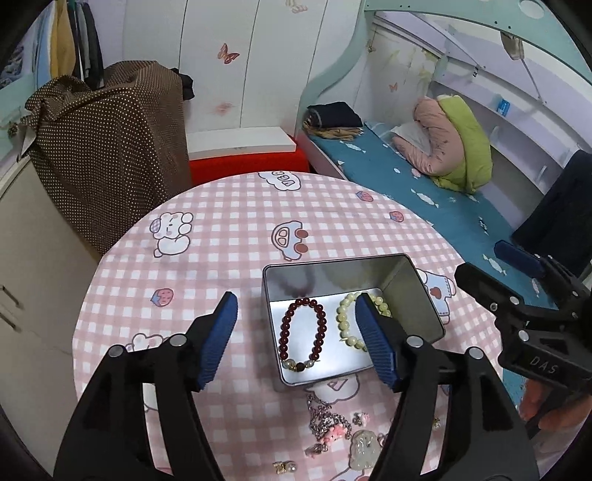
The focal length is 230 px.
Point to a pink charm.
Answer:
(335,433)

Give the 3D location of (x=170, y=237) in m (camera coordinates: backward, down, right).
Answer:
(-0.259, -0.001, -0.161)

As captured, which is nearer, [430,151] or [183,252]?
[183,252]

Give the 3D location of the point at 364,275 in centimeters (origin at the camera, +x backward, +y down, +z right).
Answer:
(-21.9, 3.8, 6.8)

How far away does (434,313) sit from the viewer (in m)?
0.167

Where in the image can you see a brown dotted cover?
(107, 148)

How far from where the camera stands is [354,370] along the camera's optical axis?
5.04 inches

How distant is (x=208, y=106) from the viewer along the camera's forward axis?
110.9 cm

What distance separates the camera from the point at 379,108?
1461 millimetres

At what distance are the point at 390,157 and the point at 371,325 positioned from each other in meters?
1.386

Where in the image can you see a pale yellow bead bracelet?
(344, 322)

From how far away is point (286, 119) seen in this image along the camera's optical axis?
1358mm

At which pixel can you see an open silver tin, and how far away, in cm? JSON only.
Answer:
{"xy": [333, 272], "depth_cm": 20.2}

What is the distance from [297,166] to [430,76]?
4.881 ft

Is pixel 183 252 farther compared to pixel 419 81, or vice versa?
pixel 419 81

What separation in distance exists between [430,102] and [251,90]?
1126 mm

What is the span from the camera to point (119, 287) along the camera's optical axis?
0.197 m

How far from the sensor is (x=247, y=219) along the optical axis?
0.302 metres

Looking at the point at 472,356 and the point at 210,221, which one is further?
the point at 210,221

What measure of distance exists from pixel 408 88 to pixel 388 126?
420 millimetres

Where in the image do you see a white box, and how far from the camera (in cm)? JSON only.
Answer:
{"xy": [243, 140], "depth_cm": 116.6}

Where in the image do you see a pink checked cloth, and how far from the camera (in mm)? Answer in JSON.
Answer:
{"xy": [229, 222], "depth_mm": 294}

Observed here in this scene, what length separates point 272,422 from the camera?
144 mm
